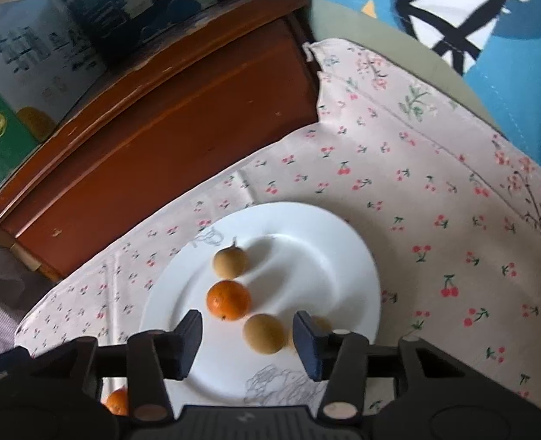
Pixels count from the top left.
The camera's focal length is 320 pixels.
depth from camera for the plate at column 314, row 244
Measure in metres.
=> 0.25 m.
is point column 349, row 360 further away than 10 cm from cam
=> No.
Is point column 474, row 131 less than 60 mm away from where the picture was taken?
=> No.
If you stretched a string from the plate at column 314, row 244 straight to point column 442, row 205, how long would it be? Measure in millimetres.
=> 109 mm.
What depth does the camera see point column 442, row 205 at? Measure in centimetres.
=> 23 cm.
